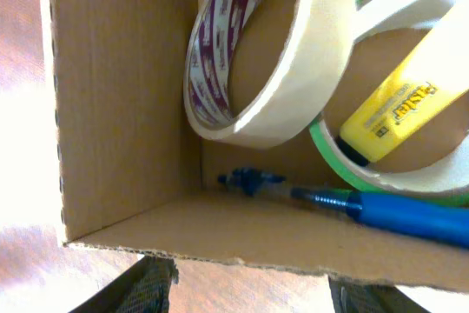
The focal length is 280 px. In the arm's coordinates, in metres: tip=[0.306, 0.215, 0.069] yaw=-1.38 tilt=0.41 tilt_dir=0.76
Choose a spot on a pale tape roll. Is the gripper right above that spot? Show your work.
Pale tape roll: pixel (287, 103)
Where the gripper would land: (281, 203)
Error right in the image ≈ 0.009 m
Error up in the image ≈ 0.052 m
Image right, in the arm's axes = (cos(yaw), sin(yaw)) = (cos(-1.38), sin(-1.38)) = (0.190, -0.982)
Image up, in the arm's axes = (-sin(yaw), cos(yaw)) = (0.982, 0.190)
Move = error right × image right + error up × image up = 0.009 × (0.190, -0.982) + 0.052 × (0.982, 0.190) = (0.053, 0.001) m
Goal = tip + move = (0.306, 0.215) + (0.053, 0.001) = (0.359, 0.216) m
Length of the move = √(0.053² + 0.001²) = 0.053 m
Lined up (within 0.02 m)? 0.053 ≥ 0.02, so no
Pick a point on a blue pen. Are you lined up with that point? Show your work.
Blue pen: pixel (461, 227)
Where the gripper would land: (281, 203)
Error right in the image ≈ 0.066 m
Error up in the image ≈ 0.013 m (measured parallel to the ground, though from here the point appears below the landing spot)
Image right, in the arm's axes = (cos(yaw), sin(yaw)) = (cos(-1.38), sin(-1.38)) = (0.190, -0.982)
Image up, in the arm's axes = (-sin(yaw), cos(yaw)) = (0.982, 0.190)
Move = error right × image right + error up × image up = 0.066 × (0.190, -0.982) + 0.013 × (0.982, 0.190) = (0.025, -0.062) m
Goal = tip + move = (0.306, 0.215) + (0.025, -0.062) = (0.331, 0.153) m
Length of the move = √(0.025² + (-0.062)²) = 0.067 m
Lined up (within 0.02 m)? 0.067 ≥ 0.02, so no
